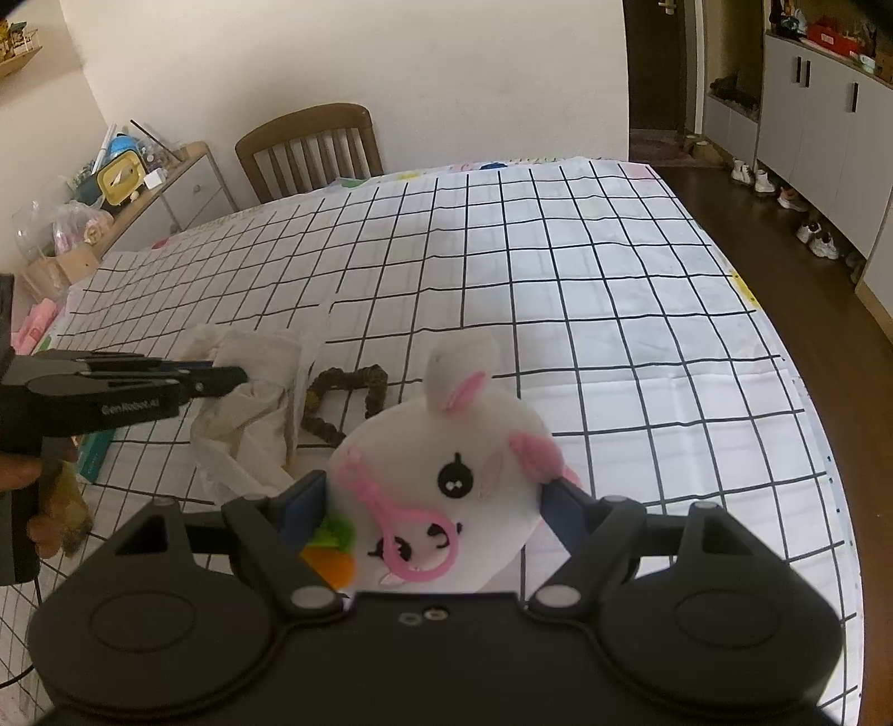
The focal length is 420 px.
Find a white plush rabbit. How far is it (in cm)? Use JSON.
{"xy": [458, 474], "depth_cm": 11.9}
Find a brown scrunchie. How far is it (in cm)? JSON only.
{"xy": [346, 402], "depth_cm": 27.6}
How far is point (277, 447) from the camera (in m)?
0.243
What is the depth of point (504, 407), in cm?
12.6
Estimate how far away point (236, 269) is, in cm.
43.9
